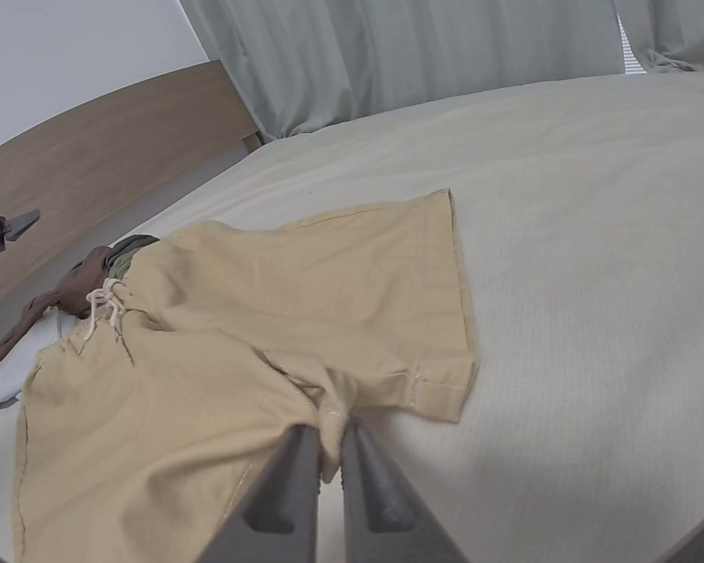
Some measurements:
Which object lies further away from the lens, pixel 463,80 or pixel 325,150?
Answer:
pixel 463,80
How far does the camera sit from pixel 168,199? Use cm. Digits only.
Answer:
97.6
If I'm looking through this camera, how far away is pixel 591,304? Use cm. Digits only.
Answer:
13.5
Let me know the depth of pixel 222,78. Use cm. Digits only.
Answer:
107.8
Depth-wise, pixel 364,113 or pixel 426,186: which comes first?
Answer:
pixel 426,186
